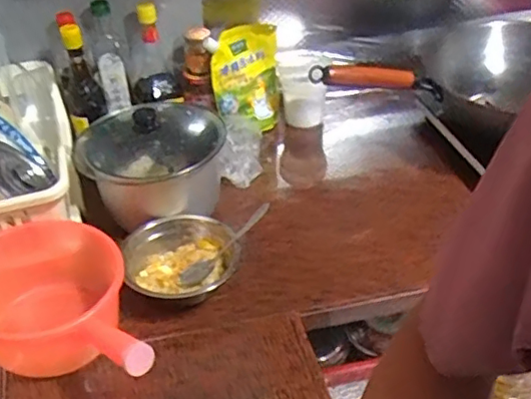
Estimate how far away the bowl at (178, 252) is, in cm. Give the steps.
Endpoints: (122, 253), (240, 253)
Real span ~ 17.4 cm
Span in pixels = 240 - 122 = 118 px
Focal length ~ 600 px
Depth = focal length * real span / span in pixels = 600 * 17.4 / 118 = 88.5 cm
